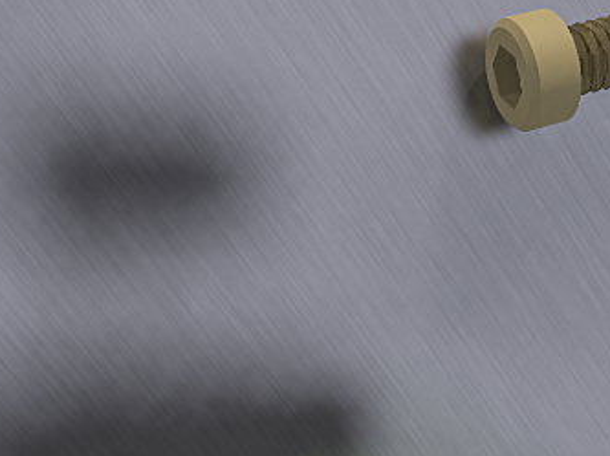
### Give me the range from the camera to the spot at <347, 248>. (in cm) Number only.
12.2

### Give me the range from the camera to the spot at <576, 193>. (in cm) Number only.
12.7

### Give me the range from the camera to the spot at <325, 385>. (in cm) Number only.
12.2

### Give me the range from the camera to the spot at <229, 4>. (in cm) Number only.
11.8

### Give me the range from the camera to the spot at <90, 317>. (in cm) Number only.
11.7

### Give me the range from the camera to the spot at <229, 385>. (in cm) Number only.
12.0

